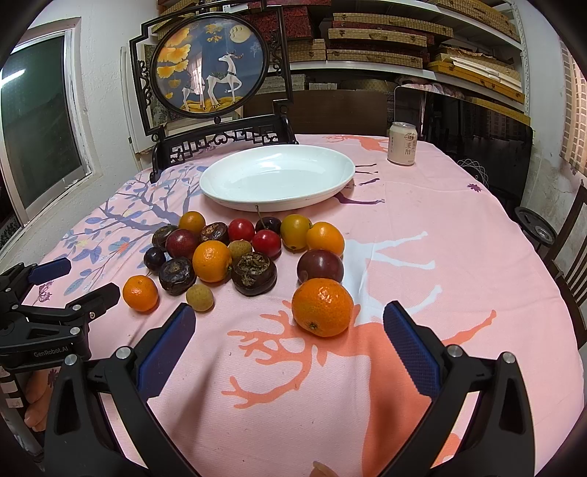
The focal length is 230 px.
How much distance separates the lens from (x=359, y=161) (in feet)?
1.470

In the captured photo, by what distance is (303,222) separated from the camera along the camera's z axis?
0.764 feet

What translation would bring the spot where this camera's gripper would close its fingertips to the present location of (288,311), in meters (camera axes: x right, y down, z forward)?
(-0.002, 0.023, 0.052)

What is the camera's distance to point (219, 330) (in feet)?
0.550

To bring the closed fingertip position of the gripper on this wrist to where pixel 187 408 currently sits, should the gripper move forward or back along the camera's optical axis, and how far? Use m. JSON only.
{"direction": "back", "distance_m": 0.019}

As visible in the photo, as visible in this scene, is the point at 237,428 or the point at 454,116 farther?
the point at 454,116

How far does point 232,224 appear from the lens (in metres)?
0.247

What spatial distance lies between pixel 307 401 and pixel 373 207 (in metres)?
0.254

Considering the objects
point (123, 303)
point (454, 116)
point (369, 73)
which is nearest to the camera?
point (123, 303)

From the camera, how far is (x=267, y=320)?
175 mm

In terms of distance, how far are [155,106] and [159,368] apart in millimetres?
1774

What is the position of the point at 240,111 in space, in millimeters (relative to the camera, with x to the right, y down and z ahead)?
(-286, -741, 1137)

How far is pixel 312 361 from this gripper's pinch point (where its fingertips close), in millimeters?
53

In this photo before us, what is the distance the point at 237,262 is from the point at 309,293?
8.4cm

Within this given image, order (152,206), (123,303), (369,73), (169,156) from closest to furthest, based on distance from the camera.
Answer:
(123,303)
(152,206)
(169,156)
(369,73)

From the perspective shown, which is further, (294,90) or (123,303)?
(294,90)

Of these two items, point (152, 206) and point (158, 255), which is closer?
point (158, 255)

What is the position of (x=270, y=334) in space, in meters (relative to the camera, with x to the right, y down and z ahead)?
(-0.016, 0.074, 0.164)

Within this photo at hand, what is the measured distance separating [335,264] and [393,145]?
37.3 centimetres

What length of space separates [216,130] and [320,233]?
0.471 m

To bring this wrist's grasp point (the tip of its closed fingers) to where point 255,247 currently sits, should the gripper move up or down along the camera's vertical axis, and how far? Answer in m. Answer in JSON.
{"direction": "up", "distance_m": 0.029}

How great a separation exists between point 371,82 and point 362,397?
135.7cm

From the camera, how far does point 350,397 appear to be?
0.116 m

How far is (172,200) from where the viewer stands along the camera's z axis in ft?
1.224

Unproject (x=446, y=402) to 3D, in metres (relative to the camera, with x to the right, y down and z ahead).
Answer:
(0.045, 0.047, 0.040)

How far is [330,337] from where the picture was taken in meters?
0.157

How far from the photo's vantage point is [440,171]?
395 mm
